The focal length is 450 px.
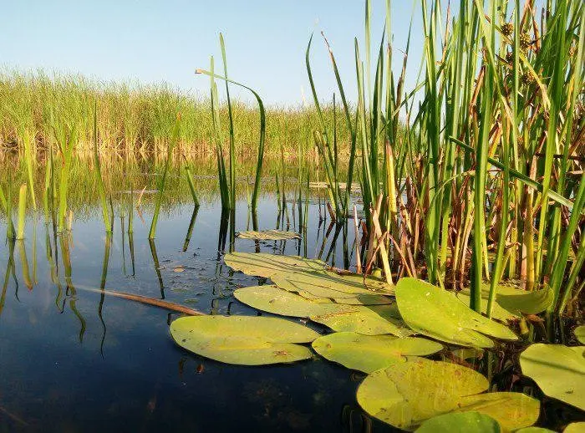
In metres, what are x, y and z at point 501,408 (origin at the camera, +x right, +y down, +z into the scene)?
(0.31, 0.28, 0.66)

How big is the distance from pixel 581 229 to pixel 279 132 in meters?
7.99

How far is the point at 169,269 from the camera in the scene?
1427mm

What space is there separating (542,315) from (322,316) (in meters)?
0.55

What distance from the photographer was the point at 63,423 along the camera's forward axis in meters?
0.64

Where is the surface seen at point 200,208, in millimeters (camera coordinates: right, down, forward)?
(-580, -50, 2803)

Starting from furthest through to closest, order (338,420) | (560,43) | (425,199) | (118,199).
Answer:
(118,199) → (425,199) → (560,43) → (338,420)

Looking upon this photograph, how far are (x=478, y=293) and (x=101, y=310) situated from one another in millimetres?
851

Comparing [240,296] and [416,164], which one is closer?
[240,296]

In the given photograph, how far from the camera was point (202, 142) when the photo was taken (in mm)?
9188

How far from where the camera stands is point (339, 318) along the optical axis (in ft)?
3.28

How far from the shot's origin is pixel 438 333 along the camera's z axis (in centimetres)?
90

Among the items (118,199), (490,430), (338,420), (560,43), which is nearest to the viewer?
(490,430)

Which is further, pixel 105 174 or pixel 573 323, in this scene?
pixel 105 174

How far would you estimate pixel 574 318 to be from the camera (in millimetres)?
1078

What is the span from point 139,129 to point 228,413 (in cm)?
921

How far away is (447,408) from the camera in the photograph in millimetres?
659

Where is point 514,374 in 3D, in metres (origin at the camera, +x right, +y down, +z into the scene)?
(0.40, 0.28, 0.80)

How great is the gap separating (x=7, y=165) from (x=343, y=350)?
16.8ft

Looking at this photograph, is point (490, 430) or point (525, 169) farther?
point (525, 169)

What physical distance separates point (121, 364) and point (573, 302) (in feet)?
3.69

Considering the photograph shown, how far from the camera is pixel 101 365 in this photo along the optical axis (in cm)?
80

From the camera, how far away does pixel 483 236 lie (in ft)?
3.73
